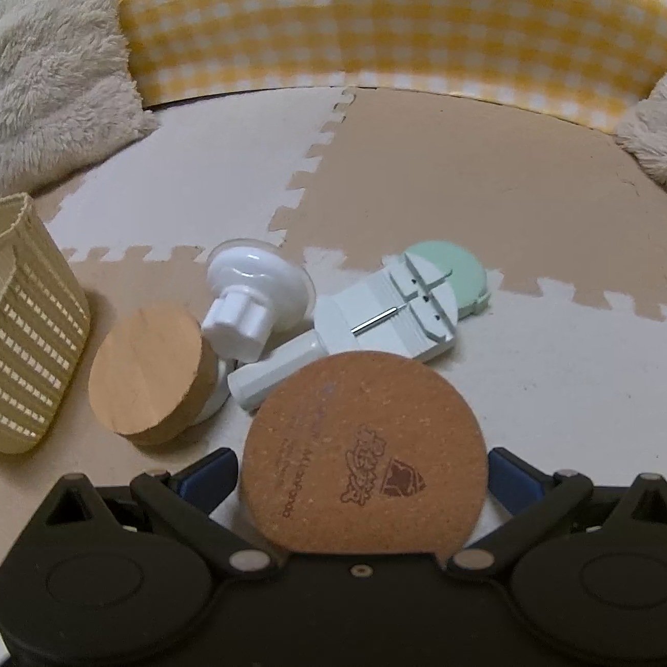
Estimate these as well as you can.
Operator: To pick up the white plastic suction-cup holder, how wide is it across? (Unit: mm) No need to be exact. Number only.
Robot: 48
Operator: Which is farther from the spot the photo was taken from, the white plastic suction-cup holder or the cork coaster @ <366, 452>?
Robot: white plastic suction-cup holder
